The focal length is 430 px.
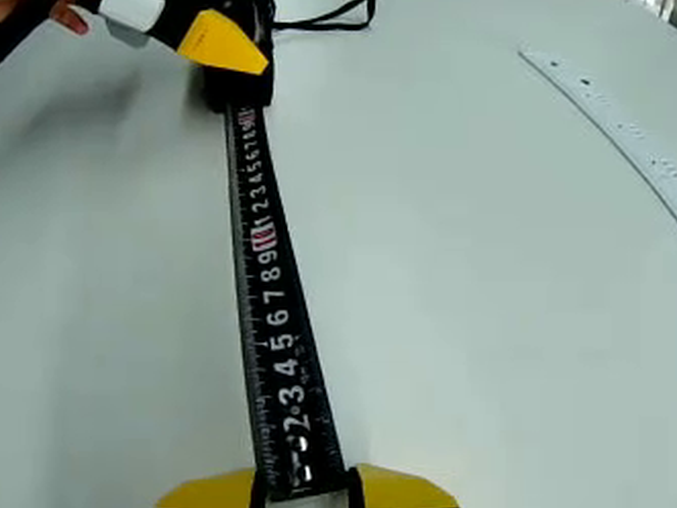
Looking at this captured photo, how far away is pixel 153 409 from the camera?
0.440ft

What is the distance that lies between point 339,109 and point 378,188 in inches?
3.06

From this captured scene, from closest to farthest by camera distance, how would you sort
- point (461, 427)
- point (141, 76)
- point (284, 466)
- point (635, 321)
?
point (284, 466) → point (461, 427) → point (635, 321) → point (141, 76)

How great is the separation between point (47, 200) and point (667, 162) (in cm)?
41.0

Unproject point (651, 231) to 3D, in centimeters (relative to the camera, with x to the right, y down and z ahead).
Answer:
(17.7, -1.4, 19.6)

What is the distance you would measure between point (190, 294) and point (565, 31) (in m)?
0.49

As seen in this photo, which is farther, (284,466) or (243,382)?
(243,382)

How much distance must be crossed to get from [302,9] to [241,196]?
306 mm

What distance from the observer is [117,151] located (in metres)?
0.23

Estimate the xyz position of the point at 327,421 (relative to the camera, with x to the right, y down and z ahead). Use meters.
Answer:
(-0.003, 0.049, 0.121)

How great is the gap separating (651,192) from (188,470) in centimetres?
28.7

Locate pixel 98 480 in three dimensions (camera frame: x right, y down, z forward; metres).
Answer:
(-0.080, 0.077, 0.115)

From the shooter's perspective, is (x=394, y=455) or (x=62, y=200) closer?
(x=394, y=455)

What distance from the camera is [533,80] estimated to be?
11.83 inches

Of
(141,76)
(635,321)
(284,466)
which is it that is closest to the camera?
(284,466)

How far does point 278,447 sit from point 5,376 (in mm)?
124

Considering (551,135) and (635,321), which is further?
(551,135)

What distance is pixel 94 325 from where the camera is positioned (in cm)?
15.4

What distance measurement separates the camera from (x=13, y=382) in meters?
0.13

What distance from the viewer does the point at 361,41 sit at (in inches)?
13.09

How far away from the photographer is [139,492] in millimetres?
114

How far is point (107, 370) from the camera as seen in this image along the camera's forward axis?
14.2 centimetres

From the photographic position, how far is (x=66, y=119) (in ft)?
0.87
